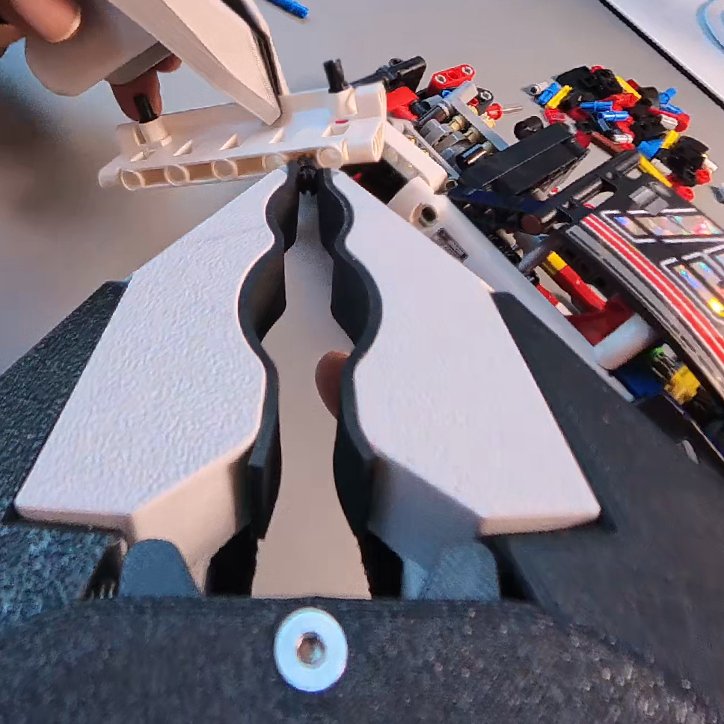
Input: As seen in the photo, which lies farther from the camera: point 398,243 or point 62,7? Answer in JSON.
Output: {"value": "point 62,7"}
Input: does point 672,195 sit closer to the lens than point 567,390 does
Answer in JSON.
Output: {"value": false}
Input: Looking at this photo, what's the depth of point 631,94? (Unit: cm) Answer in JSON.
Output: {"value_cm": 30.4}
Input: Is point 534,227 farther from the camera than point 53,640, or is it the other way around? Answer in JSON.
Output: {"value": "point 534,227"}
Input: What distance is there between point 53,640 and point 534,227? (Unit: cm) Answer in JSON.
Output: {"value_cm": 15.1}
